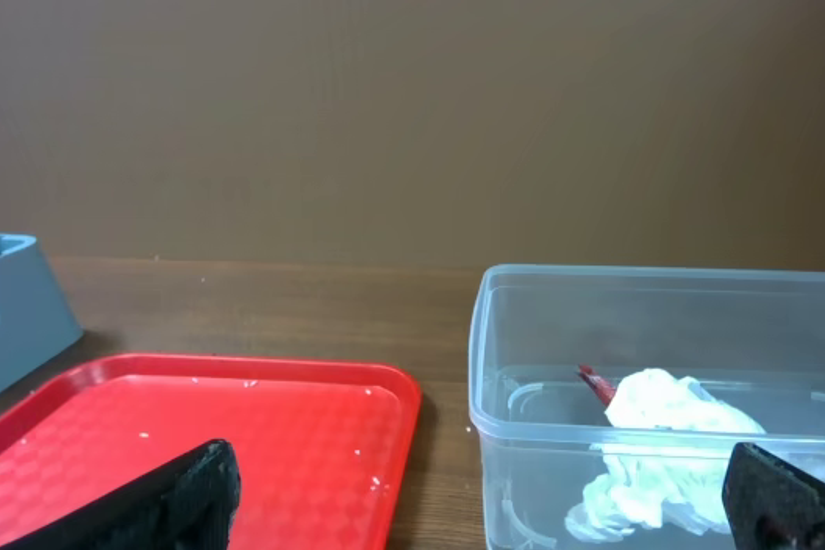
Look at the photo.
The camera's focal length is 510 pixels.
Query: What is the depth gap between the gripper fingertips and the red tray at (314, 419), along the approach direction only? Measure in meters.
Result: 0.231
Query: is the gripper right of the red tray at (314, 419)
Result: Yes
